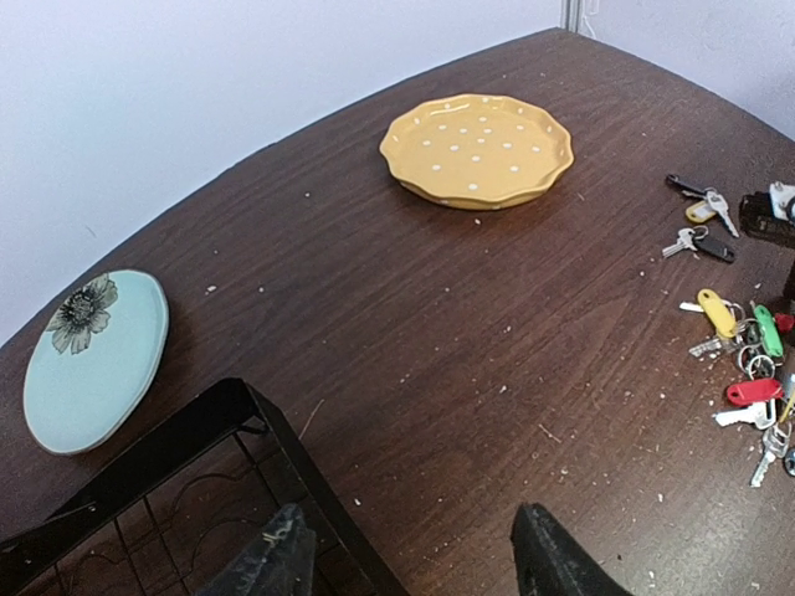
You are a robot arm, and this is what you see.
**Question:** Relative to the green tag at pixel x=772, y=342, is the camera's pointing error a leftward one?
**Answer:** yes

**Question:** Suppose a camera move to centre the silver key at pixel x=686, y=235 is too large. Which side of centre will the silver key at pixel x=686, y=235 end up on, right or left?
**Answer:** left

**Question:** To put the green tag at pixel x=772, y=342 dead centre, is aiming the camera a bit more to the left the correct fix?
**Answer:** no

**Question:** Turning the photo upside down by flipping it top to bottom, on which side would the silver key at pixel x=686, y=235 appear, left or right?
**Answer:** right

